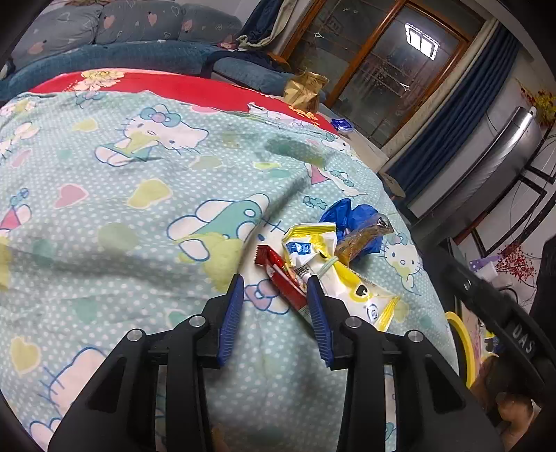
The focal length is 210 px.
**Question:** From this vantage point, how far off is the surface at x=300, y=361? No need to be exact.
**Answer:** 12 centimeters.

**Question:** From this vantage point, how far off is the surface at x=241, y=50? No need to be exact.
**Answer:** 167 centimeters.

**Question:** From this vantage point, how far off is the surface at x=278, y=150? No need to be exact.
**Answer:** 25 centimeters.

**Question:** From this vantage point, how far off is the surface at x=394, y=169? No need to be exact.
**Answer:** 176 centimeters.

**Question:** From this vantage point, how far off is the surface at x=260, y=358? No need to be exact.
**Answer:** 11 centimeters.

**Question:** From this vantage point, how far off is the surface at x=245, y=228? No need to be exact.
**Answer:** 14 centimeters.

**Question:** Give me the range from the camera to the surface at x=210, y=288. No need to be exact.
**Answer:** 12 centimeters.

**Question:** Please determine how far apart the surface at x=260, y=358 and the surface at x=278, y=150 are. No need to be exact.
**Answer:** 22 centimeters.

